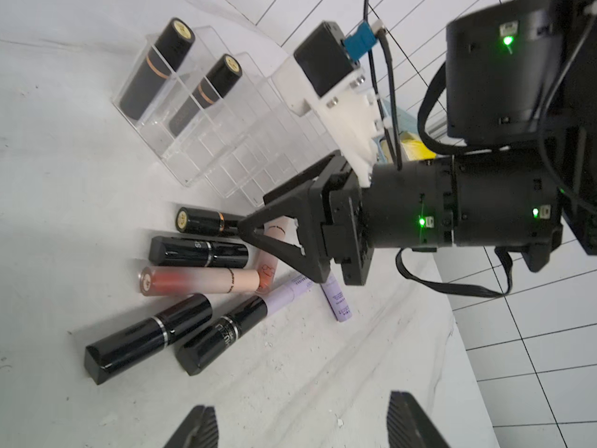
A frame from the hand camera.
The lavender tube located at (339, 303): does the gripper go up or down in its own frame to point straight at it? down
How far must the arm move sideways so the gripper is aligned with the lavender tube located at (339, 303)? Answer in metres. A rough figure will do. right: 0.06 metres
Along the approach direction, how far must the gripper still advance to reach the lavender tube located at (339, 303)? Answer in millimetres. 217 millimetres
